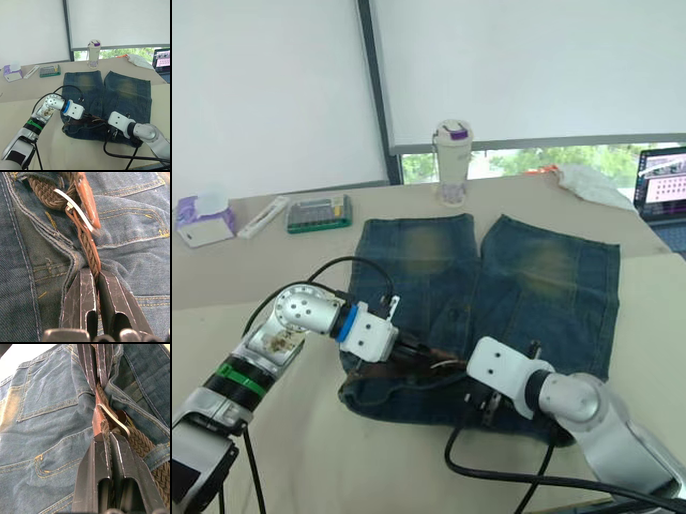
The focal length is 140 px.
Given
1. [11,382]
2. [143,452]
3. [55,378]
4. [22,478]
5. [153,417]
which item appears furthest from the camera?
[11,382]

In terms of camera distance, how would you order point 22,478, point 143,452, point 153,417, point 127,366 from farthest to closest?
point 22,478, point 127,366, point 153,417, point 143,452

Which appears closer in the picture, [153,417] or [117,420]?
[117,420]

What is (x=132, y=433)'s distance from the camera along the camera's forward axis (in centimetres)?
10.3

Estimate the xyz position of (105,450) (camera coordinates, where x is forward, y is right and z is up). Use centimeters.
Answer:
(7.1, 1.0, -1.1)

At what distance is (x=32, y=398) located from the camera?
11.24 inches

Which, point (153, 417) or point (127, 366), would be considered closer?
point (153, 417)

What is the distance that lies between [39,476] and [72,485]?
2.28 inches

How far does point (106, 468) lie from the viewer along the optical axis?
0.06 meters

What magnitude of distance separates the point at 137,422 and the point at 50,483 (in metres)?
0.13

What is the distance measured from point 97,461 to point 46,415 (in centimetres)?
19.1

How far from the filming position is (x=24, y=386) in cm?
31.8

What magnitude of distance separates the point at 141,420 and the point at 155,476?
0.06m

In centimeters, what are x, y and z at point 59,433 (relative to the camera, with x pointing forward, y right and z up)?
(20.3, -3.6, -0.6)

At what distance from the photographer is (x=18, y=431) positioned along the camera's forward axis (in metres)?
0.27

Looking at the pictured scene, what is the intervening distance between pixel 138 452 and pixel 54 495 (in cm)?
12.9

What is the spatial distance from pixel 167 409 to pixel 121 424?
0.06 meters

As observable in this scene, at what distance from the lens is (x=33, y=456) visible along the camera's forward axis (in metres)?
0.22

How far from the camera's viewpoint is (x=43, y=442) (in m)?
0.22

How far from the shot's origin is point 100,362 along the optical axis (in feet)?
0.42

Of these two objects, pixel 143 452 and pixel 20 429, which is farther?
pixel 20 429

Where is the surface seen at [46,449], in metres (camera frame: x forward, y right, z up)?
(0.206, -0.055, -0.030)

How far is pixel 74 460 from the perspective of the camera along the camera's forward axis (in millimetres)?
169
